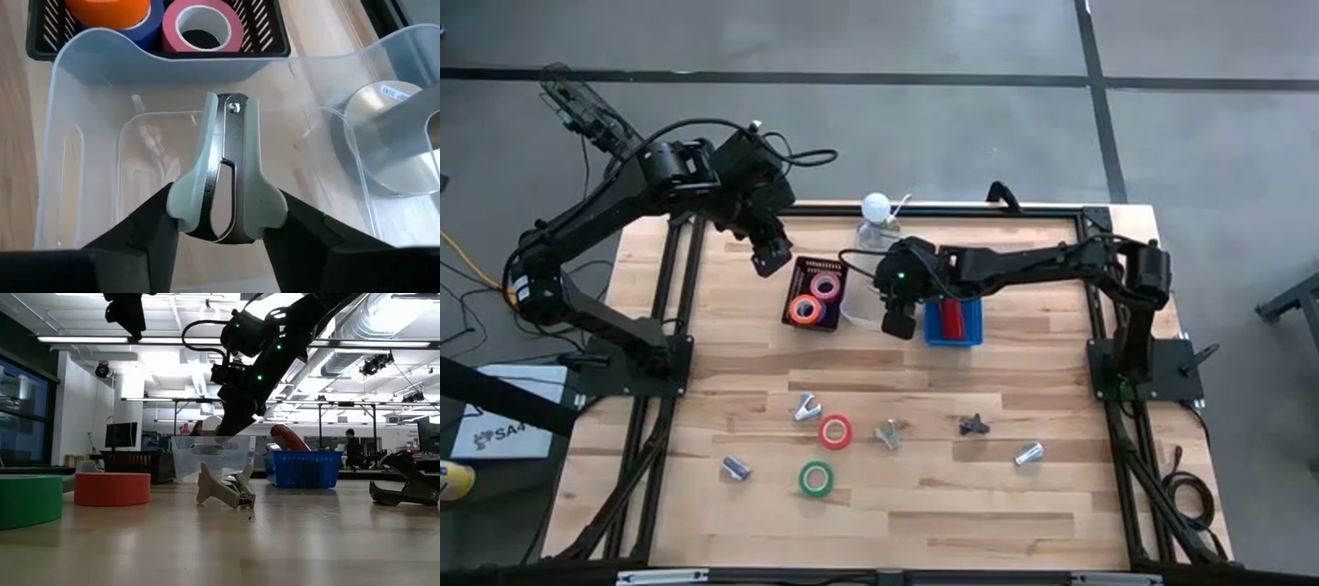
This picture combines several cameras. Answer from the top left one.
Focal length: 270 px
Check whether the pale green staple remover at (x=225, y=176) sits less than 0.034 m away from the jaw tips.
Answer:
yep
